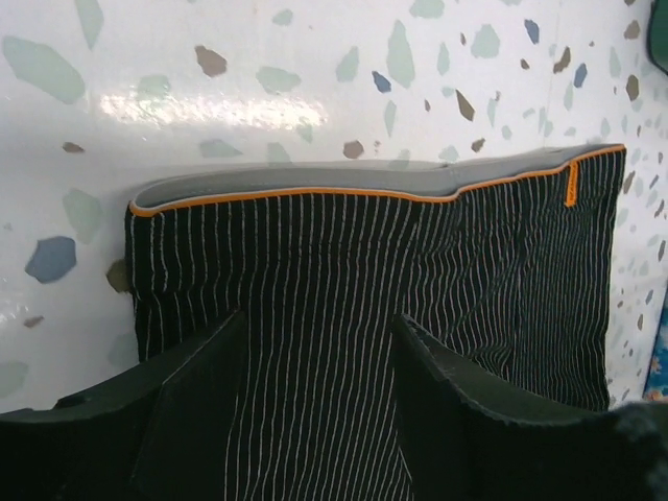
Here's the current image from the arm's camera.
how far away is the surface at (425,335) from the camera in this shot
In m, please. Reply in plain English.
Looking through the camera, the surface at (425,335) is about 0.117 metres away.
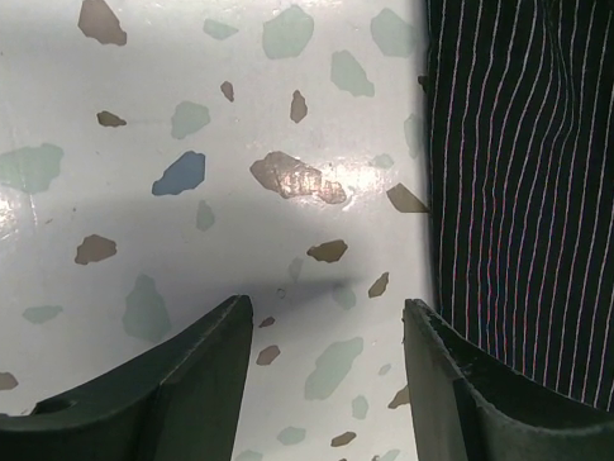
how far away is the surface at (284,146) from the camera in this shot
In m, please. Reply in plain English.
Looking through the camera, the surface at (284,146) is about 0.142 metres away.
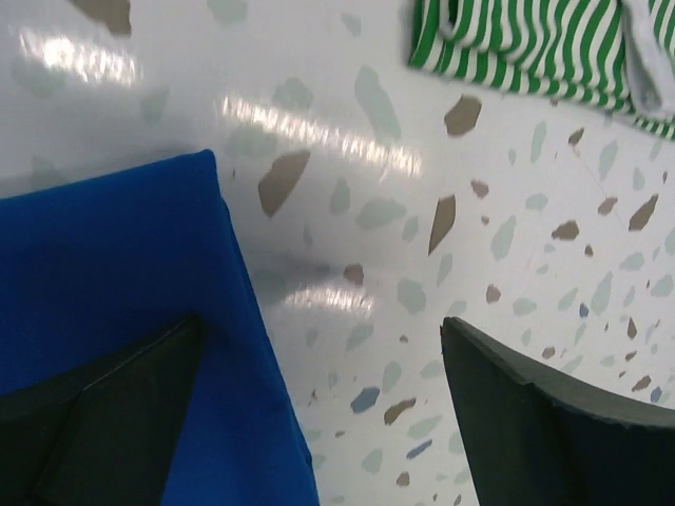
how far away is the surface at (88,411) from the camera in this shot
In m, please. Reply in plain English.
Looking through the camera, the surface at (88,411) is about 0.079 metres away.
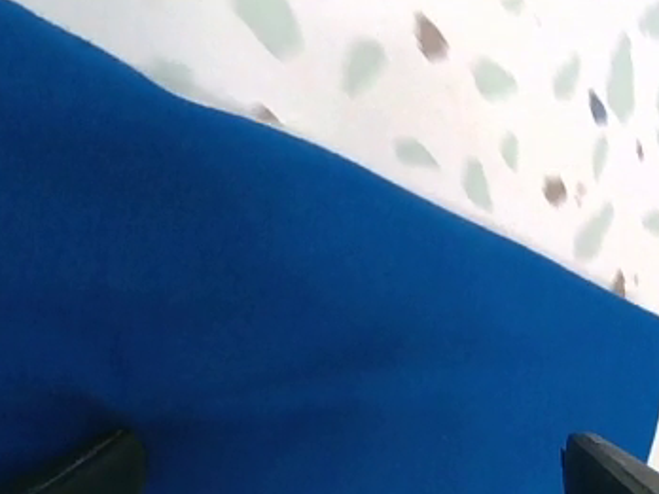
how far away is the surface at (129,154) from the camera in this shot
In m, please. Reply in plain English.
Looking through the camera, the surface at (129,154) is about 0.139 metres away.
